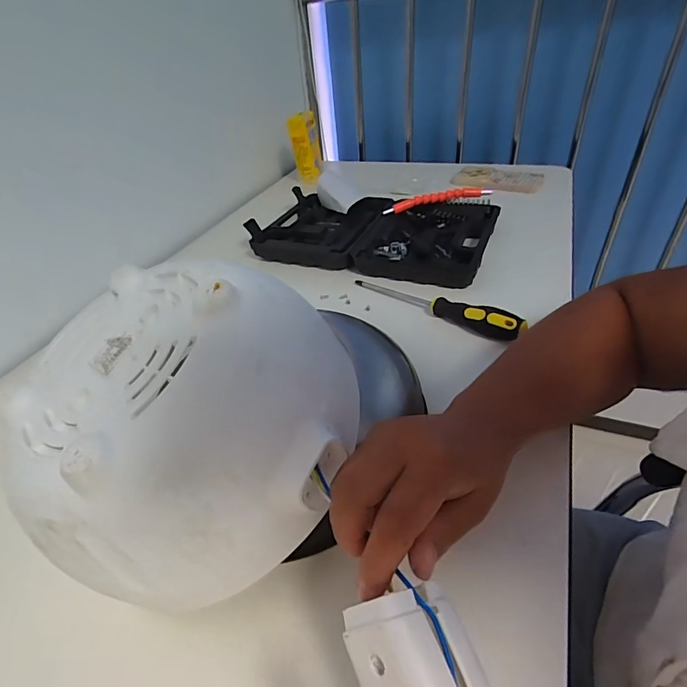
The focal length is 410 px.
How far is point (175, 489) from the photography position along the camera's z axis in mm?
200

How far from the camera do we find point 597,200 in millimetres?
949

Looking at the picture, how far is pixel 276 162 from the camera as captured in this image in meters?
0.964

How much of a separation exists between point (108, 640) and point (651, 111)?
46.07 inches

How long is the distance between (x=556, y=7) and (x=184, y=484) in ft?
3.277

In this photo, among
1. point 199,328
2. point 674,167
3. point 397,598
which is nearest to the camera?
point 397,598

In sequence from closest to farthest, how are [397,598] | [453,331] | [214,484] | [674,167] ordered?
[397,598] < [214,484] < [453,331] < [674,167]

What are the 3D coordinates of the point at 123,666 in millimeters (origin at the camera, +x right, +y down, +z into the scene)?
(-136, 199, 254)

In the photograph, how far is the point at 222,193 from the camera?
3.224 feet

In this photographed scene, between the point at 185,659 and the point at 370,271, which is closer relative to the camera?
the point at 185,659

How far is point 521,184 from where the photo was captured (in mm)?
775

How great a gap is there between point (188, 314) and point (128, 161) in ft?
2.670

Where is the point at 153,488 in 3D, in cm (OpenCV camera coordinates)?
(-9.2, 7.0, 19.8)

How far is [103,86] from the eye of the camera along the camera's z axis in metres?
0.722

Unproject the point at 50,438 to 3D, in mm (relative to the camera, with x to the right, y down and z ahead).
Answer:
(-162, 52, 227)

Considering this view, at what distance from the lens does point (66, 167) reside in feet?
2.733

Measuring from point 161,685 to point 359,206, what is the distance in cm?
65.7

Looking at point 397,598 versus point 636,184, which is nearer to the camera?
point 397,598

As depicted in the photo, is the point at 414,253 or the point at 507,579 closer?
the point at 507,579

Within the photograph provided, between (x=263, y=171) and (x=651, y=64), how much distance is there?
812mm

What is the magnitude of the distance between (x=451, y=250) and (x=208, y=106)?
1.809ft

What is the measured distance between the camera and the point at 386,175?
0.875 metres

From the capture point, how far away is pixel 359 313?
51.0 centimetres
